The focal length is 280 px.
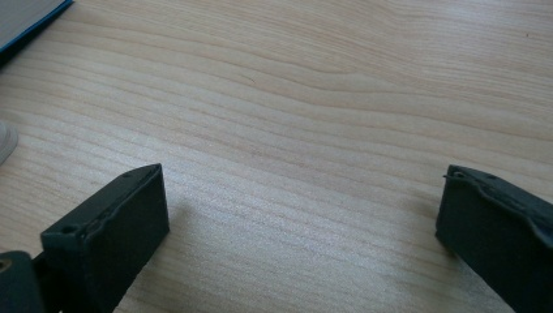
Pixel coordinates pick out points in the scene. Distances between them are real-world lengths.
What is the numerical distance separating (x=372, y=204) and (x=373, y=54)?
73 millimetres

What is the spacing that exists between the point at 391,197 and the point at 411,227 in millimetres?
12

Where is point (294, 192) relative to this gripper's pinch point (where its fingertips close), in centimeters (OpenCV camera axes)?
(-0.2, 0.6, -1.1)

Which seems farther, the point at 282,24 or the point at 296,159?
the point at 282,24

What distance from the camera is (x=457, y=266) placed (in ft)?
0.296

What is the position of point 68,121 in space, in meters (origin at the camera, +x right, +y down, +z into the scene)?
(-0.086, -0.014, 0.116)

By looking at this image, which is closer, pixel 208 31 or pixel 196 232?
pixel 196 232

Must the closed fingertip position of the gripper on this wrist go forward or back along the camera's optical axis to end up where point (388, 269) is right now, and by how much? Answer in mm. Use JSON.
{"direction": "back", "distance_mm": 22}

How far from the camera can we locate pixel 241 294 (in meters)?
0.087

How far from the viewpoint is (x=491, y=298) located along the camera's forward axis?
8.6 cm

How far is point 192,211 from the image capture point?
0.324 ft

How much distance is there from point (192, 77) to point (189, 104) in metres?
0.015

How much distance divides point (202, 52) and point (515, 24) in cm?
15.4

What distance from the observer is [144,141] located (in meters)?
0.112

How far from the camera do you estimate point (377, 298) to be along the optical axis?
0.283 feet

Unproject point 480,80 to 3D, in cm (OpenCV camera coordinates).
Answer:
(9.0, -3.4, 12.4)

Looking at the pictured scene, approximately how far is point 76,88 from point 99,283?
0.101 metres

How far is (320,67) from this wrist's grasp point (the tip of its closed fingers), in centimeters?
5.1

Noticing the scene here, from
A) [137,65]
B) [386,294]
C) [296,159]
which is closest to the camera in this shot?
[386,294]

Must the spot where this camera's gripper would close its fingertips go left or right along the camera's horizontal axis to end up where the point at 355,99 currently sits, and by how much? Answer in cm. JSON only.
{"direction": "right", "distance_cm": 2.5}

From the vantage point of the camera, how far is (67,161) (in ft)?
0.354

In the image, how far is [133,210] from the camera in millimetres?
68

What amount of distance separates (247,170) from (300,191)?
0.83 inches

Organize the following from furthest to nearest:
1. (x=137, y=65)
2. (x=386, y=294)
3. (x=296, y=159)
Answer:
(x=137, y=65)
(x=296, y=159)
(x=386, y=294)

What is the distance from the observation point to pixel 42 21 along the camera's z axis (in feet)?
0.452

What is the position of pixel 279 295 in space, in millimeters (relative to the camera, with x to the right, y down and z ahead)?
(1, 43, 87)

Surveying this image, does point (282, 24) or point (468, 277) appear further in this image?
point (282, 24)
